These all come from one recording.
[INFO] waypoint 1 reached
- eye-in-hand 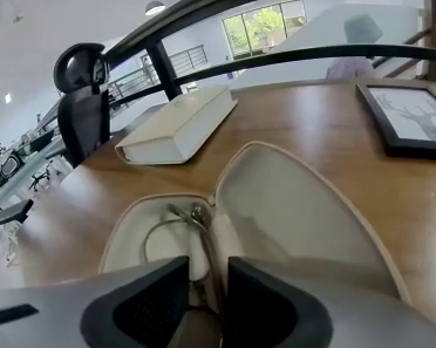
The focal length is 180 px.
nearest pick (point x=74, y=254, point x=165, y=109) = point x=74, y=254
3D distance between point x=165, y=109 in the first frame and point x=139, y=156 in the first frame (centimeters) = 13.2
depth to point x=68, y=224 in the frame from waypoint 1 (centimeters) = 22.9
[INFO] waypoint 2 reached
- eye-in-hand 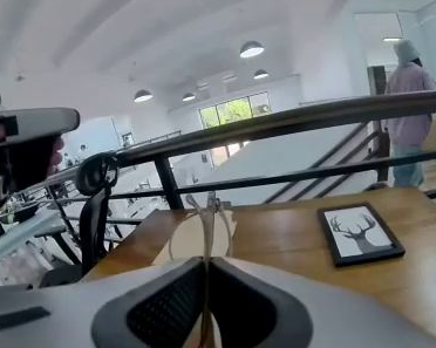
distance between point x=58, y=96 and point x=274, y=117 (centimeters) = 564.9
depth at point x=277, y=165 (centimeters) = 204.6
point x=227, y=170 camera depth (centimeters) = 227.2
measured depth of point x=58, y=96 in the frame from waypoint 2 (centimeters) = 351.1
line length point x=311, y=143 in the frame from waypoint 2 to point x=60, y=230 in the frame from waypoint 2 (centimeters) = 235.7
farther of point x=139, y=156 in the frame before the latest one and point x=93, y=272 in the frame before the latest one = point x=139, y=156 in the frame before the latest one
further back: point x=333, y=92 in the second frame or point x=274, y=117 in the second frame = point x=333, y=92 in the second frame
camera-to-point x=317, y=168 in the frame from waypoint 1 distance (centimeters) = 16.8
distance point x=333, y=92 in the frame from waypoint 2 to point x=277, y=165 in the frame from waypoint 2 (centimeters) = 229.2
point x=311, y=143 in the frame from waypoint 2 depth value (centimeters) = 186.0
